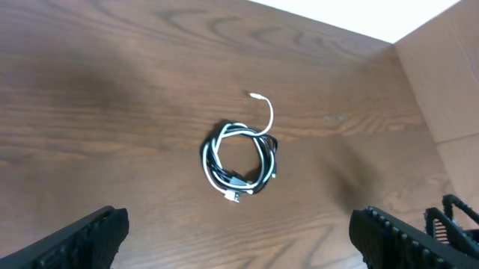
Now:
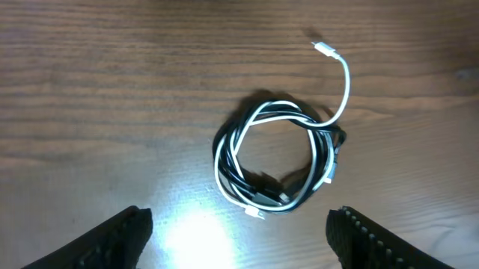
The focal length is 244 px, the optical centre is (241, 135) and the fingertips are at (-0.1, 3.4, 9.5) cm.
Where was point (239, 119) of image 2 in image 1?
[215, 132]
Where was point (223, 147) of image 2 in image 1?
[207, 149]
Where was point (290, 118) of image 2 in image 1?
[243, 133]
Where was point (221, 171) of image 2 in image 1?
[208, 164]
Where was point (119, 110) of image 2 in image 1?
[141, 126]
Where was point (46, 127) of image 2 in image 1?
[92, 133]
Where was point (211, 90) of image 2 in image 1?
[196, 118]
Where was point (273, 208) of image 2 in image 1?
[244, 187]
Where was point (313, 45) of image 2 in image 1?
[249, 95]
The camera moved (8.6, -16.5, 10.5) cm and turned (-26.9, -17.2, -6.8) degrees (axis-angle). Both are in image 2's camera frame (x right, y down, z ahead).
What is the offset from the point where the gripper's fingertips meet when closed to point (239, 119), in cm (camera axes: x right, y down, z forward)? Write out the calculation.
Match in image 1: (215, 132)
Lens distortion: small
With the camera's turn undone = (215, 132) rotated by (26.9, 17.2, 6.8) degrees = (300, 7)
Parallax in y = 7 - 119 = -112 px
Pixels from centre = 7 - 135 = -128 px
Depth = (focal length * move down - pixels from centre * move ahead) / parallax = (244 * (-16.5) - (-128) * 10.5) / (-112) = (-4026 - (-1344)) / (-112) = -2682 / (-112) = 23.9 cm
Right of the camera = (x - centre x) * depth / focal length = (239 - 241) * 23.9 / 244 = -0.2 cm
Down from the camera = (y - centre y) * depth / focal length = (119 - 135) * 23.9 / 244 = -1.6 cm
From the fingertips = (right, down, depth) - fingertips = (-0.2, -1.6, 23.9) - (-0.1, 3.4, 9.5) = (-0.1, -5.0, 14.4) cm
Between the fingers? no
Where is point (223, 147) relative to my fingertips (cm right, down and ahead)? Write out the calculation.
Match in image 1: (207, 149)
Lens distortion: small
With the camera's turn undone = (207, 149) rotated by (26.9, 17.2, 6.8) degrees = (288, 27)
Parallax in y = 27 - 147 = -120 px
Pixels from centre = 27 - 135 = -108 px
Depth = (focal length * move down - pixels from centre * move ahead) / parallax = (244 * (-16.5) - (-108) * 10.5) / (-120) = (-4026 - (-1134)) / (-120) = -2892 / (-120) = 24.1 cm
Right of the camera = (x - centre x) * depth / focal length = (223 - 241) * 24.1 / 244 = -1.8 cm
Down from the camera = (y - centre y) * depth / focal length = (147 - 135) * 24.1 / 244 = 1.2 cm
From the fingertips = (right, down, depth) - fingertips = (-1.8, 1.2, 24.1) - (-0.1, 3.4, 9.5) = (-1.7, -2.2, 14.6) cm
Between the fingers? no
